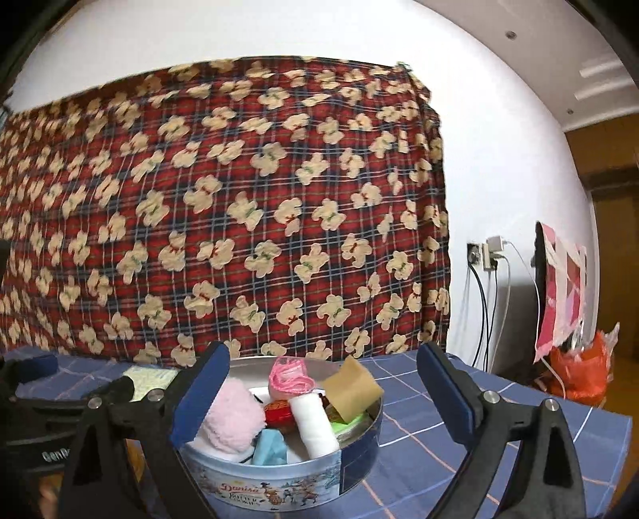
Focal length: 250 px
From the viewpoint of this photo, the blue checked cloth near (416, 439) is 0.242 m away.
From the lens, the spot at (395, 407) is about 0.334 m away.
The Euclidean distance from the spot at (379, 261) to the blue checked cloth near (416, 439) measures 0.401 m.
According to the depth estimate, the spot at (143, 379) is 0.256 m from the camera.
